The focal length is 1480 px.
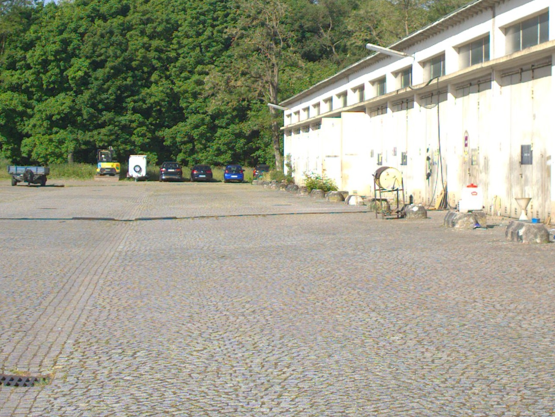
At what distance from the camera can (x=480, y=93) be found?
42.2 metres

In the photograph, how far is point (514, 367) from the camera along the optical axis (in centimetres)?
1084

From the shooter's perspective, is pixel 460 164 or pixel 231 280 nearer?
pixel 231 280

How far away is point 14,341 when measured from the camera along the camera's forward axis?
1310cm

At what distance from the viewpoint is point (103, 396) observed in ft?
32.9

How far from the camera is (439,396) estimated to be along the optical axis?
9564 mm

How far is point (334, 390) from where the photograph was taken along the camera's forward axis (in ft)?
32.5

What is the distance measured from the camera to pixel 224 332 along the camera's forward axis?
44.4 feet

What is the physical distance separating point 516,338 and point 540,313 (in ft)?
6.57

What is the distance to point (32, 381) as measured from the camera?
11.2 meters

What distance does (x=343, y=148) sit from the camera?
70.4 meters

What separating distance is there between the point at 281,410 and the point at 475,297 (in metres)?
7.34

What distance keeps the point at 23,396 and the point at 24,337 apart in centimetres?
301

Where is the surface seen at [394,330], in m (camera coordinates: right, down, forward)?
(1.03, 1.07, 13.13)

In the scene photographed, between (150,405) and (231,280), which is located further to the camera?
(231,280)

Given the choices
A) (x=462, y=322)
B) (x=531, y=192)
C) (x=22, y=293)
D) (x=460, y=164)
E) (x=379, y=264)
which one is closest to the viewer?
(x=462, y=322)

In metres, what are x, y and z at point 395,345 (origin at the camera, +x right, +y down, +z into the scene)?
(0.98, 1.12, 12.25)

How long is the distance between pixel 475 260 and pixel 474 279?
306cm

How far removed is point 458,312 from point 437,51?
34.3 meters

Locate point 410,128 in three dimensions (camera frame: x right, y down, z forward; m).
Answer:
(4.93, -2.93, 54.96)

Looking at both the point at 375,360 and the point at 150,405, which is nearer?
the point at 150,405

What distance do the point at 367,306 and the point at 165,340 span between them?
3.10 metres

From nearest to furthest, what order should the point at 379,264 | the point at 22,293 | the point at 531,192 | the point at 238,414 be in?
the point at 238,414 → the point at 22,293 → the point at 379,264 → the point at 531,192
